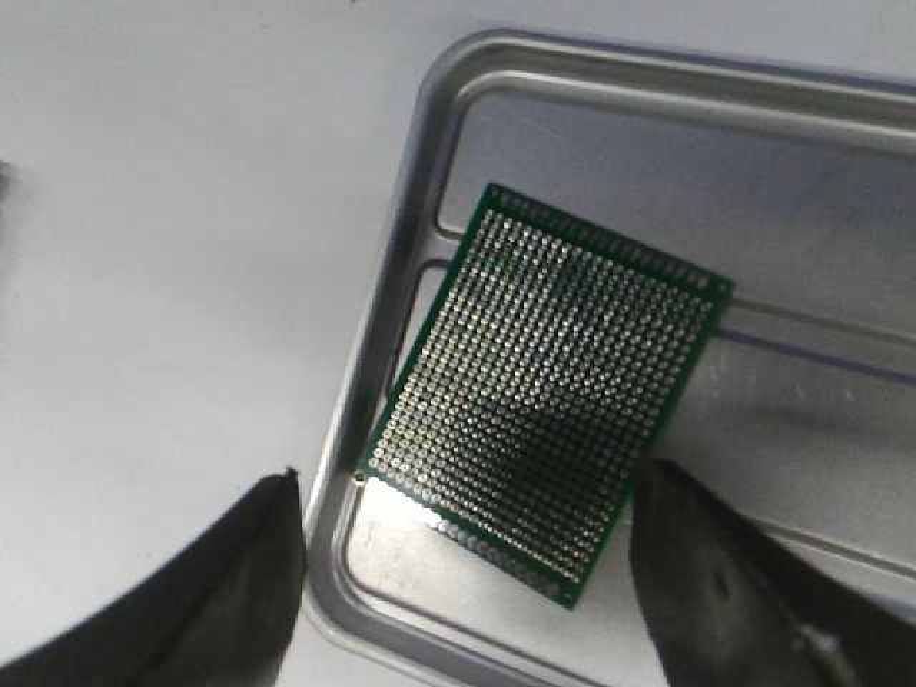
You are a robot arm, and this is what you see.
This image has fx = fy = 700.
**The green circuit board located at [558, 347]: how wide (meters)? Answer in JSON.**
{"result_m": 0.059}

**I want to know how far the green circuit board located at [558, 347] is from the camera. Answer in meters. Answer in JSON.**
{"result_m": 0.161}

